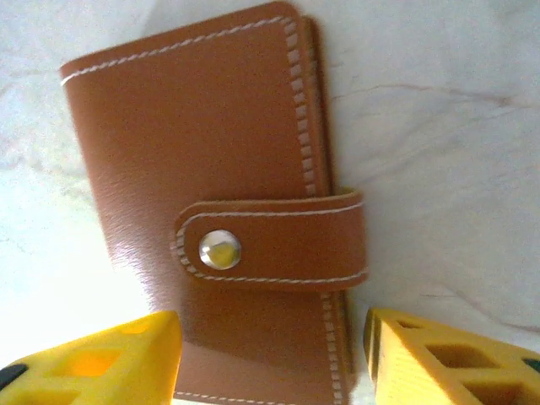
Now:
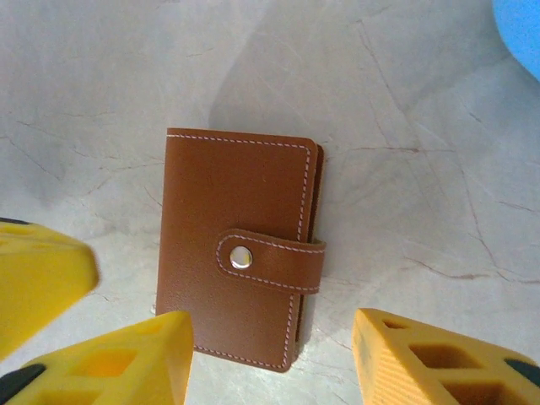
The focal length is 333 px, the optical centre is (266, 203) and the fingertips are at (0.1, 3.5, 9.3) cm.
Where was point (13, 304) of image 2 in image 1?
out of view
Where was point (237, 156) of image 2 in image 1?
[170, 77]
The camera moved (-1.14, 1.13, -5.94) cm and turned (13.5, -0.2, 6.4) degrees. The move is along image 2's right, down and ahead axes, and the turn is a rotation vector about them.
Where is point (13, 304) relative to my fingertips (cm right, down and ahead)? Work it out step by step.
In image 1: out of view, so can't triangulate
Estimated depth ≈ 9.1 cm
Right of the camera = (x - centre x) × depth / focal length = (13 - 266) × 9.1 / 333 = -6.9 cm
Down from the camera = (y - centre y) × depth / focal length = (304 - 203) × 9.1 / 333 = 2.8 cm
From the fingertips = (right, down, depth) - fingertips = (-6.9, 2.8, 9.1) - (0.1, 3.5, 9.3) = (-7.0, -0.7, -0.2) cm
If I closed now, would that point be between the fingertips? no
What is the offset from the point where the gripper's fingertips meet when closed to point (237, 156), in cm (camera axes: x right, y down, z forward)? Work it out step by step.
In image 1: (170, 77)
Lens distortion: small
With the camera's turn undone = (170, 77) rotated by (-13.5, 0.2, -6.4) degrees = (168, 171)
Disparity in x = 168 - 237 = -69 px
Pixels from centre = 168 - 266 = -98 px
Depth = (focal length × move right - pixels from centre × move ahead) / disparity = (333 × (-1.14) - (-98) × (-5.94)) / (-69) = (-379.62 - 582.12) / (-69) = -961.74 / (-69) = 13.9 cm
Right of the camera = (x - centre x) × depth / focal length = (237 - 266) × 13.9 / 333 = -1.2 cm
Down from the camera = (y - centre y) × depth / focal length = (156 - 203) × 13.9 / 333 = -2.0 cm
From the fingertips = (right, down, depth) - fingertips = (-1.2, -2.0, 13.9) - (0.1, 3.5, 9.3) = (-1.3, -5.5, 4.6) cm
If I closed now, would that point be between the fingertips? no
